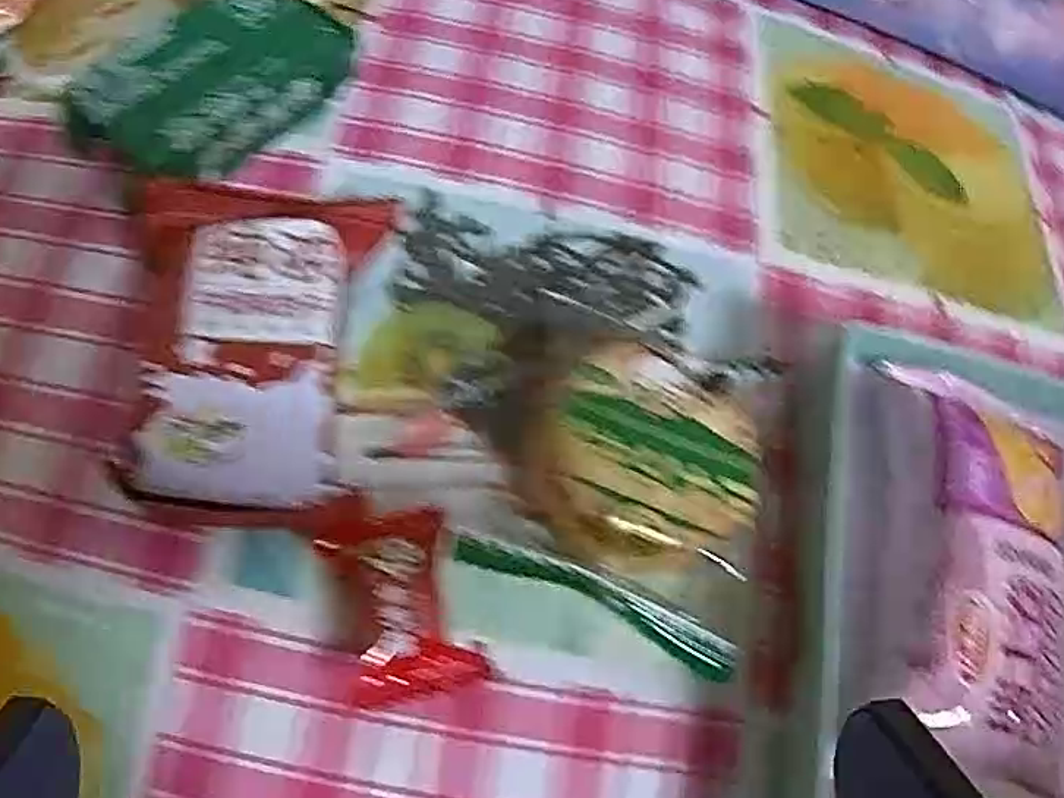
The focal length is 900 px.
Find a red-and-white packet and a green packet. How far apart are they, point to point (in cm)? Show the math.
Red-and-white packet: at (384, 556), depth ≈ 17.7 cm
Green packet: at (189, 100), depth ≈ 20.6 cm
Difference in the image plane ≈ 12.0 cm
Depth difference = 20.6 - 17.7 = 2.9 cm
Straight-line distance = √(difference in the image plane² + depth difference²) = √(12.0² + 2.9²) = 12.3 cm
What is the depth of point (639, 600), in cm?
18.6
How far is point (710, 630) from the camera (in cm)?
19.1
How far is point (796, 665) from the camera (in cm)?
18.0
